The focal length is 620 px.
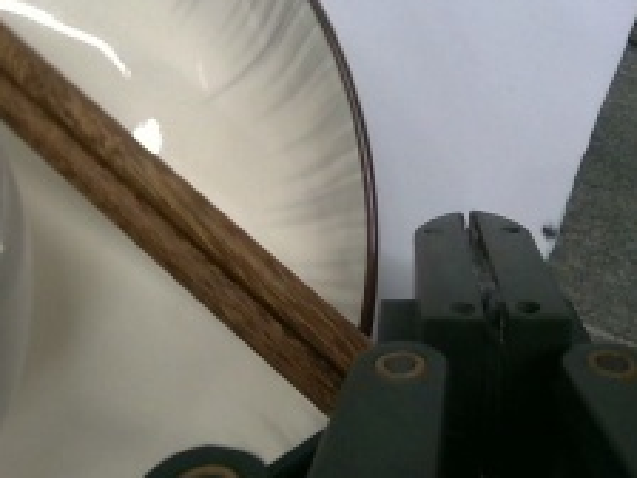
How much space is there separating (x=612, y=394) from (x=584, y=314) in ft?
2.464

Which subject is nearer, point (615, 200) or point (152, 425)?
point (152, 425)

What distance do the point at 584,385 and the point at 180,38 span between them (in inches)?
4.28

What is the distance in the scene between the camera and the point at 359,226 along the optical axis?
0.374 feet

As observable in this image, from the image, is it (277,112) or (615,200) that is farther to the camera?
(615,200)

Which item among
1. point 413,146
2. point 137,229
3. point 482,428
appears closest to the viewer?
point 482,428

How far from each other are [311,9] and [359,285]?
51mm

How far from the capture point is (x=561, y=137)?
13.9 centimetres

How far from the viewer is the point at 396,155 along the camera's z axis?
142mm

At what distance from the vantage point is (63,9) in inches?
5.50

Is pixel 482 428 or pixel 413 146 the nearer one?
pixel 482 428

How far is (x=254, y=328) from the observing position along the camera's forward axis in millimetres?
116

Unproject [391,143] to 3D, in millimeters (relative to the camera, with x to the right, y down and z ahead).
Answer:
(17, -22, 142)

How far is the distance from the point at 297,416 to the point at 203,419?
0.068 feet

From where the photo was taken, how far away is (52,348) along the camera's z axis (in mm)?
135

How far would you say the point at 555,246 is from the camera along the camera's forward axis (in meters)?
0.755

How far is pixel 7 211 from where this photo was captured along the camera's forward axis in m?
0.096

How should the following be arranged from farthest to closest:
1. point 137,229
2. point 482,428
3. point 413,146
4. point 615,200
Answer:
point 615,200
point 413,146
point 137,229
point 482,428

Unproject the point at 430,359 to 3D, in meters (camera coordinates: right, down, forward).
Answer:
(0.013, 0.014, 0.072)

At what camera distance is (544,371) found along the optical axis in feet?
0.246

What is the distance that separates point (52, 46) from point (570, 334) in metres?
0.122

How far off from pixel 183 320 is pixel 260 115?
45mm

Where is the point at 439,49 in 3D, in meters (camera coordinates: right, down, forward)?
(0.029, -0.045, 0.143)
